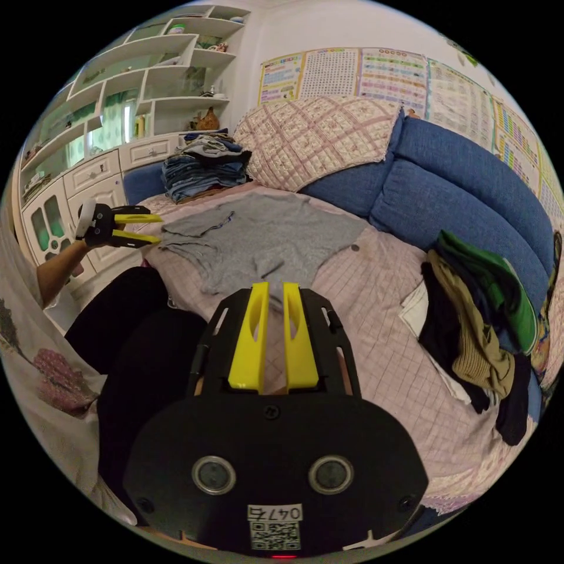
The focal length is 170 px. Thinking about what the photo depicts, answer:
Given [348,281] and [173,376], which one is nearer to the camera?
[173,376]

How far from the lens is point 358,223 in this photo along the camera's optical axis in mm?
575

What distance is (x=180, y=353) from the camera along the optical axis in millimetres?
191

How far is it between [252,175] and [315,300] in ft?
3.152

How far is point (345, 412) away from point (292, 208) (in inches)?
24.81

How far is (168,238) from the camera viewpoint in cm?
38.7

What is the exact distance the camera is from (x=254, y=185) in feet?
2.588

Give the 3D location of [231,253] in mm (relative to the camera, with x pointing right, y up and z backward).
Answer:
(-120, 75, -352)

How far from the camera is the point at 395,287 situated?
338 millimetres

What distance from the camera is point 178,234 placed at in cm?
39.8

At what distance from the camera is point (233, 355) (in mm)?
69

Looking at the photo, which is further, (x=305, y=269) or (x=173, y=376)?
(x=305, y=269)

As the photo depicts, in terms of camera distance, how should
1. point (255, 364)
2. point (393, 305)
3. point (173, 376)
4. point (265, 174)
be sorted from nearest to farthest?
1. point (255, 364)
2. point (173, 376)
3. point (393, 305)
4. point (265, 174)

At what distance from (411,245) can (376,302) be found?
403 millimetres

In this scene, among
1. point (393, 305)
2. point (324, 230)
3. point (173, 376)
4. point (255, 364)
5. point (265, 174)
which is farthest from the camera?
point (265, 174)

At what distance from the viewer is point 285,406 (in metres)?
0.047

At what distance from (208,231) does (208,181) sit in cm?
49.9

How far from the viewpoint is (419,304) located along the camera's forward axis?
27.6 centimetres

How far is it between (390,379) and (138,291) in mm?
472

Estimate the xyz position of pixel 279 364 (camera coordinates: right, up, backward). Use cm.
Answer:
(-0.8, -10.3, -21.0)

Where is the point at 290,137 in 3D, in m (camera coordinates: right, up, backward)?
(0.024, 0.722, -0.610)

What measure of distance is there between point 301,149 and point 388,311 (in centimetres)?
75.5

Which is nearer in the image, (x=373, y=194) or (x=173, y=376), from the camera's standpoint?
(x=173, y=376)
